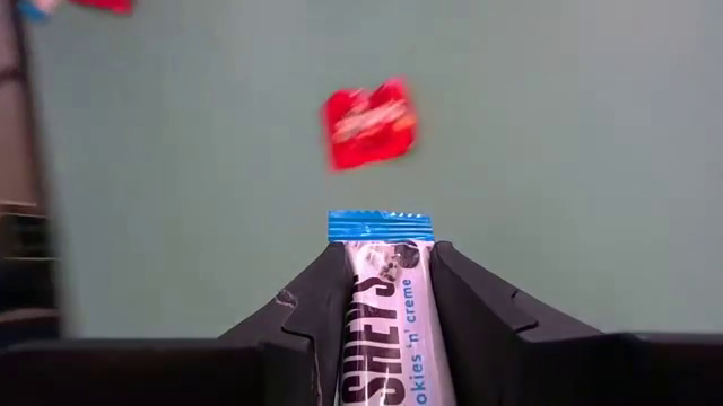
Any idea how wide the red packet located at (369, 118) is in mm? 83 millimeters
